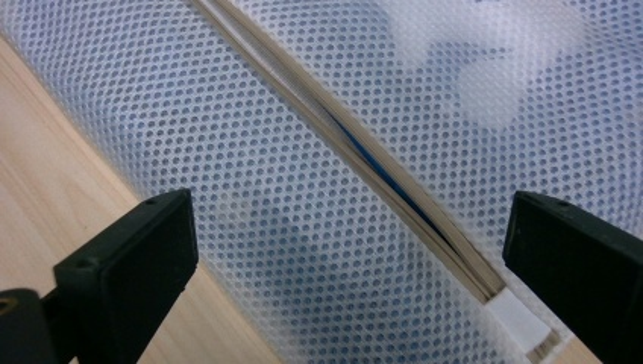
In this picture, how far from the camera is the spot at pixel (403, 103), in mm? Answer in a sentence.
The camera sees the spot at pixel (403, 103) at a depth of 149 mm.
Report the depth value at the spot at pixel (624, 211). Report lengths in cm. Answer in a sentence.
The spot at pixel (624, 211) is at a depth of 13.0 cm.
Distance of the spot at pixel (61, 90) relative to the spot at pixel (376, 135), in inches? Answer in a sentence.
The real-world distance between the spot at pixel (376, 135) and the spot at pixel (61, 90) is approximately 5.7 in.
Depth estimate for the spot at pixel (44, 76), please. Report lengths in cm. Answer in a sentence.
Looking through the camera, the spot at pixel (44, 76) is about 15.1 cm away.
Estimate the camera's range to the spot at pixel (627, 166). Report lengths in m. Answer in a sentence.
The spot at pixel (627, 166) has a depth from the camera of 0.141 m.
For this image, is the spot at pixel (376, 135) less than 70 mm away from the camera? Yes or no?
No
